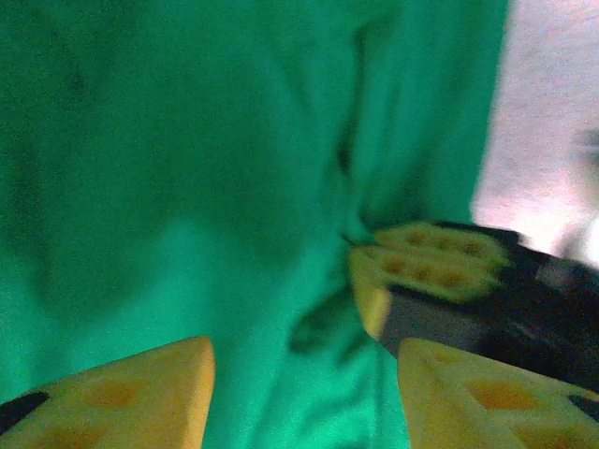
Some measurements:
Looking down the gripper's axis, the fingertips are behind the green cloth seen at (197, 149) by 6 centimetres.
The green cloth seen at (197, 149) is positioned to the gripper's left.
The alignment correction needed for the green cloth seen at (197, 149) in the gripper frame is 4 centimetres to the left and 4 centimetres up.
